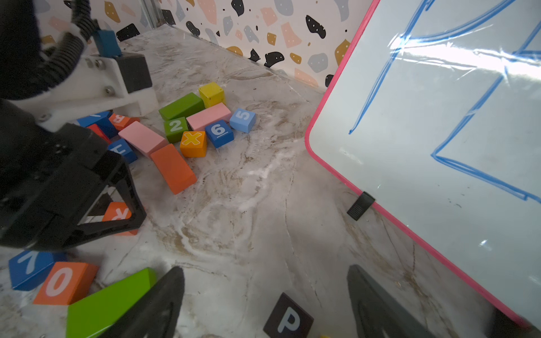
If crop_x is updated from the blue cube near (218, 131)'s center x to the block near (66, 285)'s center x, does the crop move toward the right or left? -> Left.
For someone facing the lens head-on, which arm, right or left, could reach the whiteboard near (425, 128) without crossing their body? -> Left.
Turn this picture upside down. Is the block near (66, 285) then on the right or left of the yellow cube near (211, 92)? -> Right.
